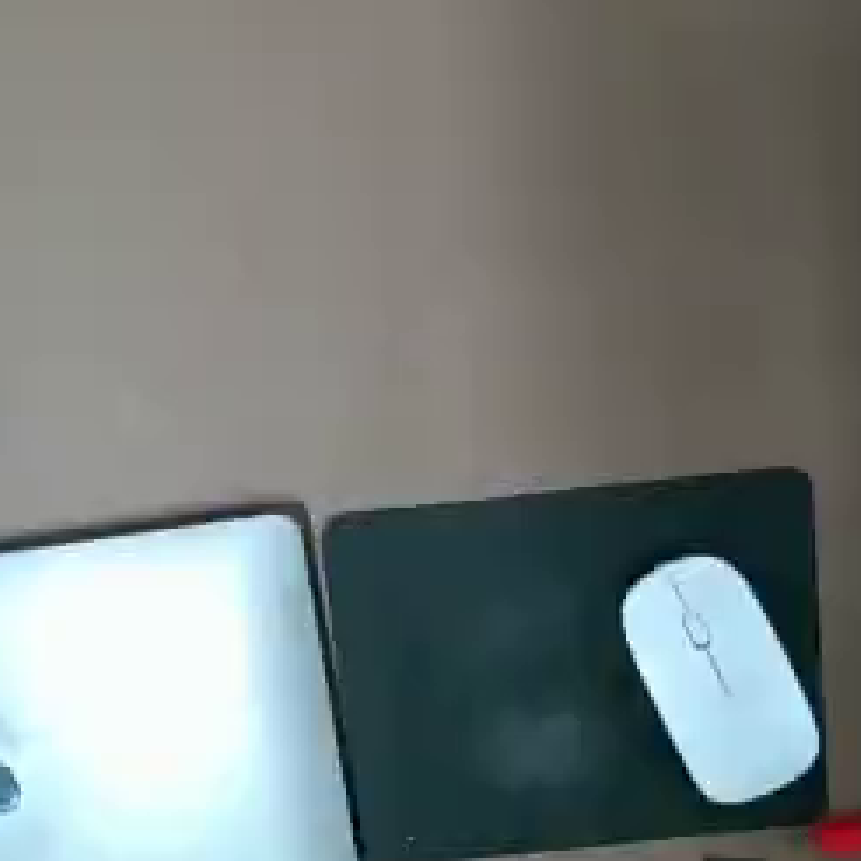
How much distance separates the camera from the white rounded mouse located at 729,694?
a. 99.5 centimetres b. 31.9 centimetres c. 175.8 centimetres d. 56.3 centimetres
d.

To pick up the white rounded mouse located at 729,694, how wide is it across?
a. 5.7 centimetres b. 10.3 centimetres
a.

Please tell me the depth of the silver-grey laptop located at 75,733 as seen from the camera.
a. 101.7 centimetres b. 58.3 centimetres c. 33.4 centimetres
b.

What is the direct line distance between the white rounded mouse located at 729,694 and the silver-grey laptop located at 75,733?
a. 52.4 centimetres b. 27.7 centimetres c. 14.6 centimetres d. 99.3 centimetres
b.

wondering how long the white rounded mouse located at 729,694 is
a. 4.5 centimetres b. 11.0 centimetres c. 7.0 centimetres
b.

